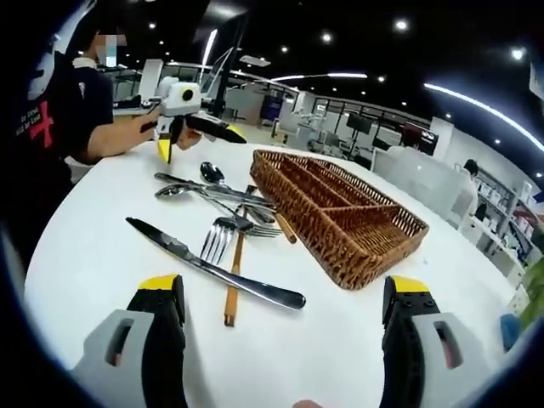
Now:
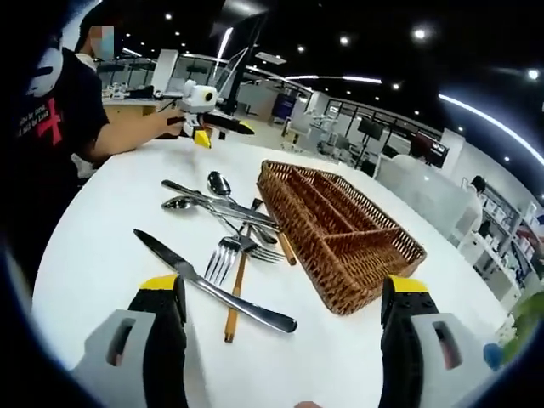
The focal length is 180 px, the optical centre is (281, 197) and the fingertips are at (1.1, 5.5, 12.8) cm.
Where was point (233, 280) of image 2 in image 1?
[231, 258]
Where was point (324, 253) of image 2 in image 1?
[324, 224]
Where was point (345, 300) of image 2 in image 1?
[353, 271]
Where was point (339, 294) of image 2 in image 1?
[346, 266]
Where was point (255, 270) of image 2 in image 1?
[254, 248]
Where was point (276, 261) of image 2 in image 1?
[275, 235]
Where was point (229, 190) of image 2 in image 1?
[222, 178]
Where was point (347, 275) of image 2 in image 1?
[352, 241]
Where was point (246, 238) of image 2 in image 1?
[243, 219]
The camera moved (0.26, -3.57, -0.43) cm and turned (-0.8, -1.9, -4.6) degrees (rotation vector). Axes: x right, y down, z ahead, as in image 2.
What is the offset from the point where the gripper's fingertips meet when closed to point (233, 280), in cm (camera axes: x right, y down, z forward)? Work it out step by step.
Same point in image 1: (231, 258)
Lens distortion: too large to triangulate
Depth ≈ 18.6 cm
Right of the camera ≈ -5.5 cm
Down from the camera ≈ 9.6 cm
From the fingertips = (right, down, depth) − fingertips = (-5.5, 9.6, 18.6) − (1.1, 5.5, 12.8) = (-6.6, 4.1, 5.8) cm
Between the fingers? no
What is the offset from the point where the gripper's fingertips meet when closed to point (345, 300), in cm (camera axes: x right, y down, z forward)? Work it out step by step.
Same point in image 1: (353, 271)
Lens distortion: too large to triangulate
Depth ≈ 16.7 cm
Right of the camera ≈ 7.1 cm
Down from the camera ≈ 11.5 cm
From the fingertips = (right, down, depth) − fingertips = (7.1, 11.5, 16.7) − (1.1, 5.5, 12.8) = (6.0, 6.0, 3.9) cm
Between the fingers? no
